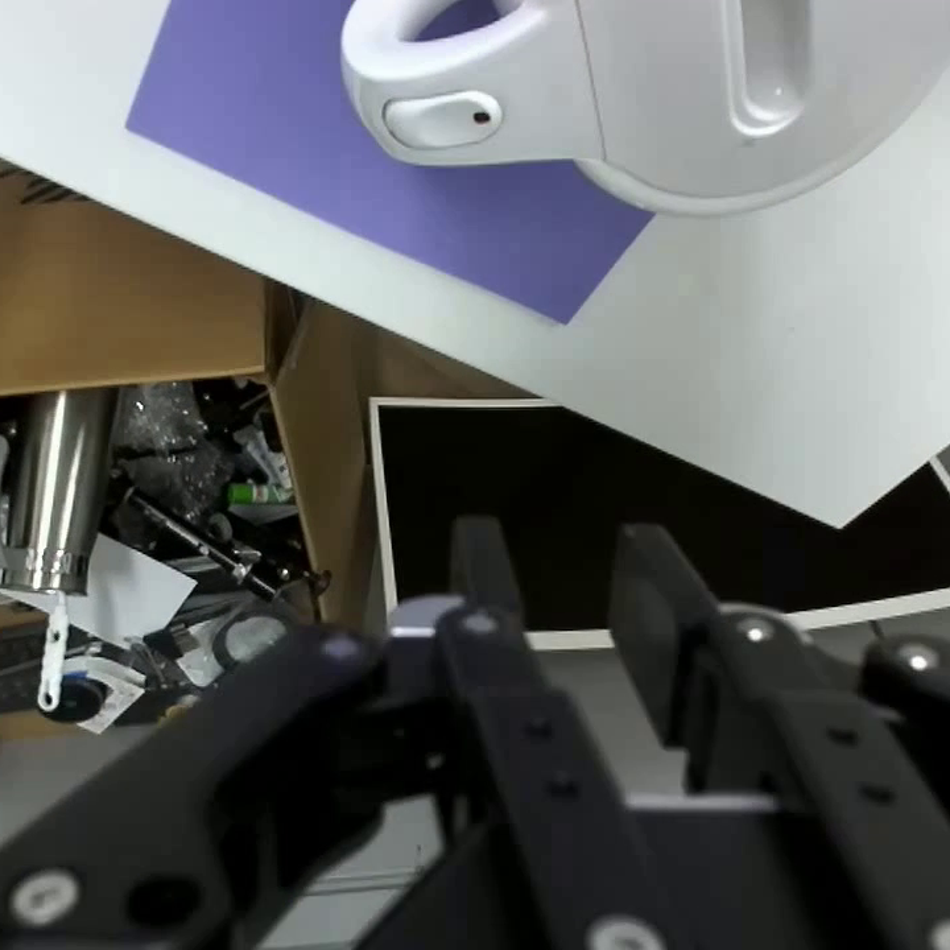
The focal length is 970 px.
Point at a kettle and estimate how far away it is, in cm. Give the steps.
Pixel: (686, 98)
Opposite edges: (354, 107), (915, 107)
Size in the image = 915 − 354 = 561 px
True size ≈ 16.5 cm
Distance from the camera = focal length × true size / size in the image = 970 × 16.5 / 561 = 28.5 cm
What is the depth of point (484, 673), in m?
0.116
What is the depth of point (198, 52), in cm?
43.1
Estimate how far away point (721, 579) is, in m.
1.176
